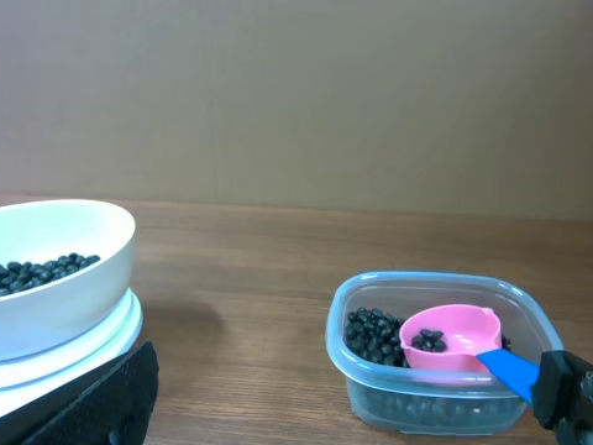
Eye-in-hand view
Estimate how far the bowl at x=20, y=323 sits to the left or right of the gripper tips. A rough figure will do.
Just about 0.22 metres left.
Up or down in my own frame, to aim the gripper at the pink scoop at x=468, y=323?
Shift down.
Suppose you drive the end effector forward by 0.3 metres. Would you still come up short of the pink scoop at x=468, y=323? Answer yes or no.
no
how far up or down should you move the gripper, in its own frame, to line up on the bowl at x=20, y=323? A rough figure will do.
Move 0.09 metres down.
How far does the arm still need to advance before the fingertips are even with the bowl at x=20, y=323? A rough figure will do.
The bowl at x=20, y=323 is 0.13 metres ahead.
